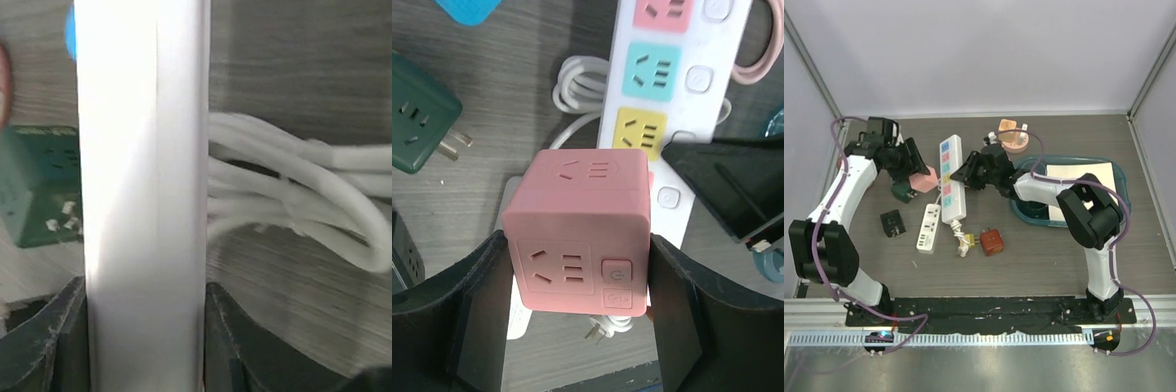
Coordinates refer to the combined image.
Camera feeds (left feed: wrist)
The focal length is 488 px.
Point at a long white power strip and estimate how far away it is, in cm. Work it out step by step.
Location: (139, 123)
Edges: (84, 234), (205, 234)
Span in the image = 205 - 84 = 121 px
Physical span ≈ 2.8 cm
Depth = focal length × physical span / span in the image = 488 × 2.8 / 121 = 11.3 cm
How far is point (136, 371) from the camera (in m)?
0.12
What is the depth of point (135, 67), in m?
0.10
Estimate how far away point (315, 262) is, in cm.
19.8
